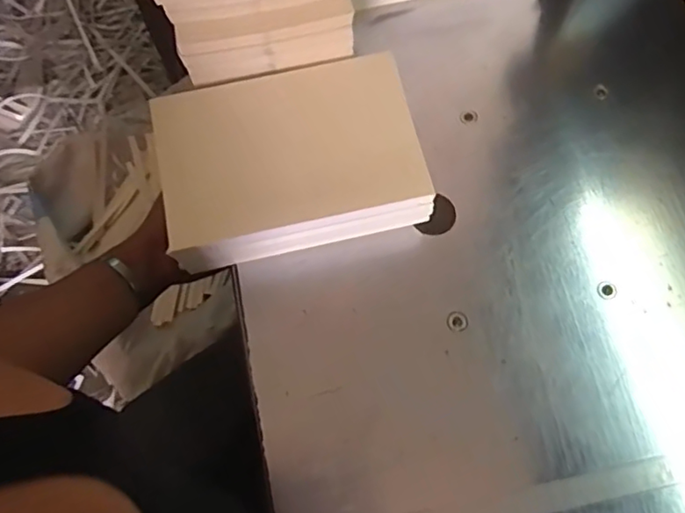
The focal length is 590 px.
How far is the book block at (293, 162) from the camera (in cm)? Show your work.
Endpoints: (161, 187), (416, 131)
Real span ≈ 22.7 cm
Span in the image = sqrt((416 - 161)^2 + (187 - 131)^2) = 261 px
Depth = focal length * real span / span in the image = 590 * 22.7 / 261 = 51.3 cm
